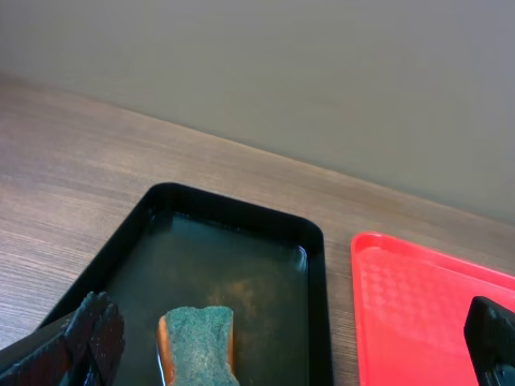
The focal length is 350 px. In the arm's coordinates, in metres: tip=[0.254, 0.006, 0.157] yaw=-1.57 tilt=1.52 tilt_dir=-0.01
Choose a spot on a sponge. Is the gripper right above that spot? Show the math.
Sponge: pixel (199, 343)
Spot straight below the gripper: below the image
Gap right in the image ≈ -0.023 m
Gap up in the image ≈ 0.089 m
Image right, in the arm's axes = (cos(yaw), sin(yaw)) = (cos(-1.57), sin(-1.57)) = (0.001, -1.000)
Image up, in the arm's axes = (-sin(yaw), cos(yaw)) = (1.000, 0.001)
Move = gap right × image right + gap up × image up = -0.023 × (0.001, -1.000) + 0.089 × (1.000, 0.001) = (0.089, 0.023) m
Target = tip + move = (0.254, 0.006) + (0.089, 0.023) = (0.343, 0.029) m
Length of the move = √(0.089² + 0.023²) = 0.092 m
Lined up (within 0.02 m)? 0.092 ≥ 0.02, so no
